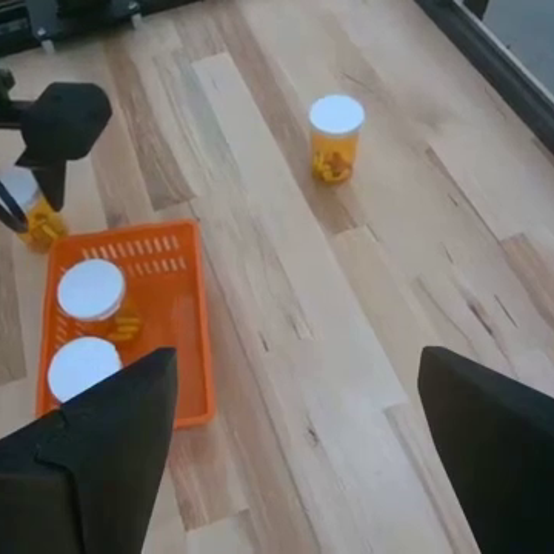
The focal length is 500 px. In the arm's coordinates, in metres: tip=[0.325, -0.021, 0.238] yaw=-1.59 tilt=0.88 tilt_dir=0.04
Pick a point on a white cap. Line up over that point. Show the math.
White cap: at (85, 363)
Spot straight below the gripper: (293, 498)
Gap right in the image ≈ -0.128 m
Gap up in the image ≈ 0.071 m
Image right, in the arm's axes = (cos(yaw), sin(yaw)) = (cos(-1.59), sin(-1.59)) = (-0.019, -1.000)
Image up, in the arm's axes = (-sin(yaw), cos(yaw)) = (1.000, -0.019)
Move = gap right × image right + gap up × image up = -0.128 × (-0.019, -1.000) + 0.071 × (1.000, -0.019) = (0.073, 0.127) m
New position = tip + move = (0.325, -0.021) + (0.073, 0.127) = (0.398, 0.106) m
Length of the move = √(0.073² + 0.127²) = 0.146 m
Lined up to begin with (within 0.02 m)? 0.146 ≥ 0.02, so no
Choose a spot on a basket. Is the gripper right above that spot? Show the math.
Basket: at (153, 251)
Spot straight below the gripper: (293, 498)
Gap right in the image ≈ -0.103 m
Gap up in the image ≈ 0.175 m
Image right, in the arm's axes = (cos(yaw), sin(yaw)) = (cos(-1.59), sin(-1.59)) = (-0.019, -1.000)
Image up, in the arm's axes = (-sin(yaw), cos(yaw)) = (1.000, -0.019)
Move = gap right × image right + gap up × image up = -0.103 × (-0.019, -1.000) + 0.175 × (1.000, -0.019) = (0.177, 0.100) m
New position = tip + move = (0.325, -0.021) + (0.177, 0.100) = (0.502, 0.079) m
Length of the move = √(0.177² + 0.100²) = 0.203 m
Lined up (within 0.02 m)? 0.203 ≥ 0.02, so no
